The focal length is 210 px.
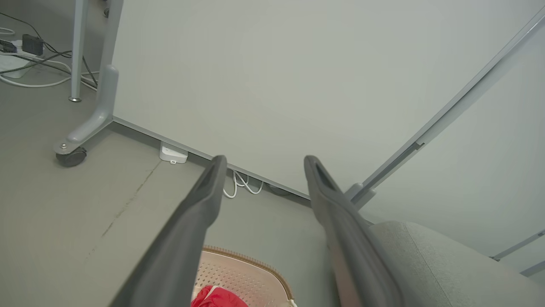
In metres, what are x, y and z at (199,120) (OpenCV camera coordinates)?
(-0.242, -0.090, 0.692)

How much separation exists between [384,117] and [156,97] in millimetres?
742

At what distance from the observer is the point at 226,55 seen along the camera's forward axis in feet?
1.902

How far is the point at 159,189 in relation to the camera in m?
0.657

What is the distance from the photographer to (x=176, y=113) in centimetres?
67.6

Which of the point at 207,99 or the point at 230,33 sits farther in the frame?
the point at 207,99

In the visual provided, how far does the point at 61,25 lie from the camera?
1.061 metres

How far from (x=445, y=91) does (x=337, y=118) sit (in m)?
0.349

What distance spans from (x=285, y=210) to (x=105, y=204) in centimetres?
61.6

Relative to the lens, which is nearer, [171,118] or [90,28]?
[171,118]

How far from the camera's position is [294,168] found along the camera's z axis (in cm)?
81.6

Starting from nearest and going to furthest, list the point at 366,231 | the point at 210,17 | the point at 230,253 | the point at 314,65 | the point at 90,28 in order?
the point at 366,231, the point at 230,253, the point at 210,17, the point at 314,65, the point at 90,28

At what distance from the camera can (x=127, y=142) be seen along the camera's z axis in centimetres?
72.6

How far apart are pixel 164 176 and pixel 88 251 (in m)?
0.293

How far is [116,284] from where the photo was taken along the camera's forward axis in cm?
43.0

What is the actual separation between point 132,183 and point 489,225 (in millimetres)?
1668

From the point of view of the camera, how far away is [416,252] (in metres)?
0.503

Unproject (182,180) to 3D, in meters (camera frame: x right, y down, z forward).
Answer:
(-0.314, 0.116, 0.727)

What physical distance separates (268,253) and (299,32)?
676 millimetres

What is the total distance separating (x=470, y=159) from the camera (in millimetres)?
796

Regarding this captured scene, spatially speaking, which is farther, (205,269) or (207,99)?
(207,99)

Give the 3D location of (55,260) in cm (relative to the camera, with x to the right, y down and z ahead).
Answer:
(-45.1, 23.6, 40.3)

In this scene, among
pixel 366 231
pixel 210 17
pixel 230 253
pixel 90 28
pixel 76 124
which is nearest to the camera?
pixel 366 231
